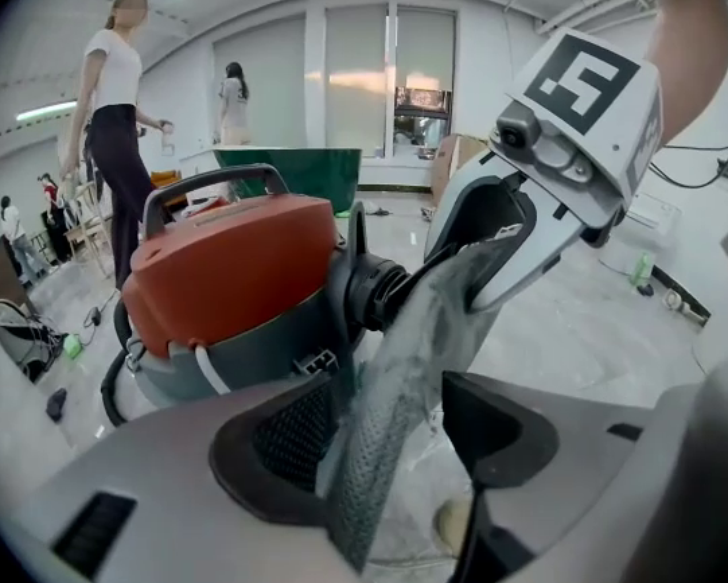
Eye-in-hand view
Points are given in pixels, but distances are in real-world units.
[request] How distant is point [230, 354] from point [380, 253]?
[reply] 0.955 m
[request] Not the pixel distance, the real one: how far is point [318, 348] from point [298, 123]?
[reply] 3.171 m
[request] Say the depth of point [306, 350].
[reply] 0.152 m
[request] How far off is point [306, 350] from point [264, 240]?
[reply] 0.085 m
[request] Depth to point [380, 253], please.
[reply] 1.028 m
